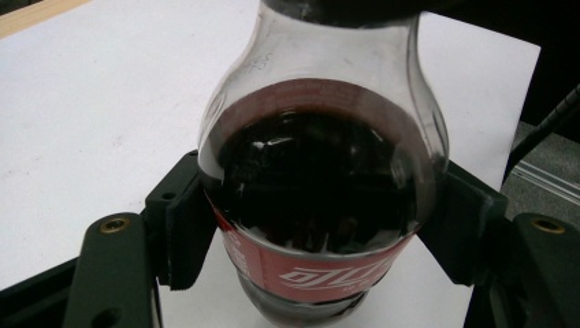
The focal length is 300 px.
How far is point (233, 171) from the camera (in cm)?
7.2
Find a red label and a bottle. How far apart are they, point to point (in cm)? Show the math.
Red label: pixel (308, 280), depth ≈ 7.9 cm
Bottle: pixel (323, 138), depth ≈ 6.6 cm
Difference across the image ≈ 3.7 cm
Depth difference = 7.9 - 6.6 = 1.3 cm
Straight-line distance = √(difference across the image² + depth difference²) = √(3.7² + 1.3²) = 3.9 cm
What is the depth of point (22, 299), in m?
0.059
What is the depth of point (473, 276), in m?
0.078
